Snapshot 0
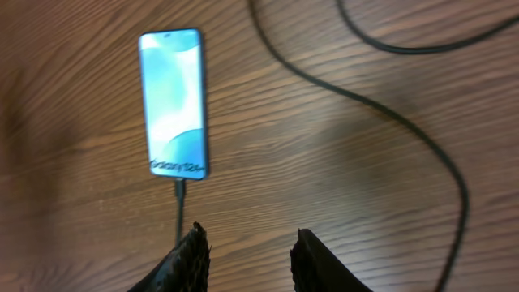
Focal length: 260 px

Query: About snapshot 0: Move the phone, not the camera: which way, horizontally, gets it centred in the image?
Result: right
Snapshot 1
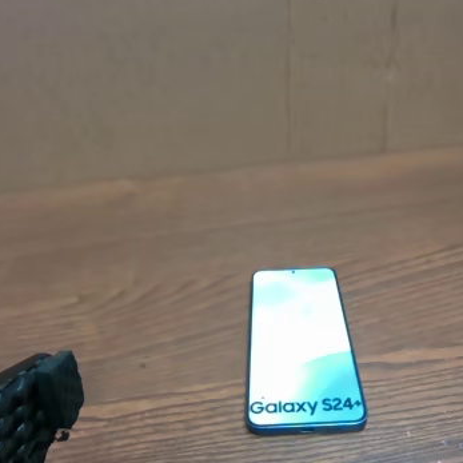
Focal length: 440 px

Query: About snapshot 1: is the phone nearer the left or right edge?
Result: right
